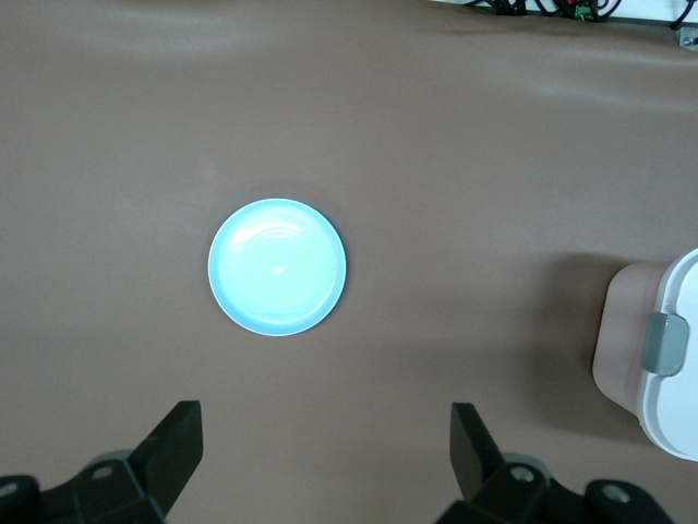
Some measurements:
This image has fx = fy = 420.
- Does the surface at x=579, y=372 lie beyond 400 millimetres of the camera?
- Yes
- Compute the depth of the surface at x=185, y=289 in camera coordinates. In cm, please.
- 58.5 centimetres
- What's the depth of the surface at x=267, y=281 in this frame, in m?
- 0.582 metres
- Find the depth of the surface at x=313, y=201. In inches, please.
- 23.1 inches
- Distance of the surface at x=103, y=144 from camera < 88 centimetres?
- Yes
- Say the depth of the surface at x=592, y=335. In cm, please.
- 60.1 centimetres
